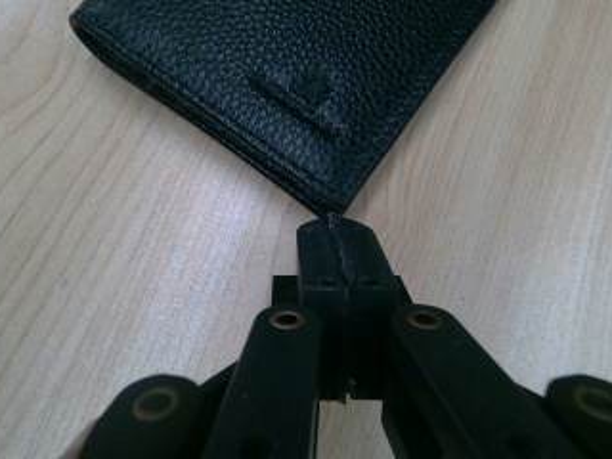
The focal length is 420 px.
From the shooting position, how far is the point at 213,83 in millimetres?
113

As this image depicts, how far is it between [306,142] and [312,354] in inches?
2.59

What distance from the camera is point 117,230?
4.50 inches

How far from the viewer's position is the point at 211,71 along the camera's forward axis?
0.113 m

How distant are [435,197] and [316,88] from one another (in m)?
0.047

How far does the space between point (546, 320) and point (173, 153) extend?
117 millimetres

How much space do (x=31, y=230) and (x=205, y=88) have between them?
6.2cm

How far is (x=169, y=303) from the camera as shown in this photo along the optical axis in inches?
4.38

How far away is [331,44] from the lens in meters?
0.120

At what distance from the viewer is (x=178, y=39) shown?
114 millimetres

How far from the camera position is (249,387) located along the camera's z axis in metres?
0.056

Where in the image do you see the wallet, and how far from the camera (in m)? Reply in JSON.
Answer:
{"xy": [295, 65], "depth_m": 0.117}

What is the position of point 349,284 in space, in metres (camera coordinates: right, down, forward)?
(0.008, 0.010, 0.078)

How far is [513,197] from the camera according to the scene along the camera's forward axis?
12.7 centimetres

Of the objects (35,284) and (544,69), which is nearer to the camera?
(35,284)

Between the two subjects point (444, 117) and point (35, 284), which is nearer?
point (35, 284)

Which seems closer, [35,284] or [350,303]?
[350,303]

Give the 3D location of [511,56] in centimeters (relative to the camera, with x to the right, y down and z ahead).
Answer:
(6.8, -5.7, 13.9)
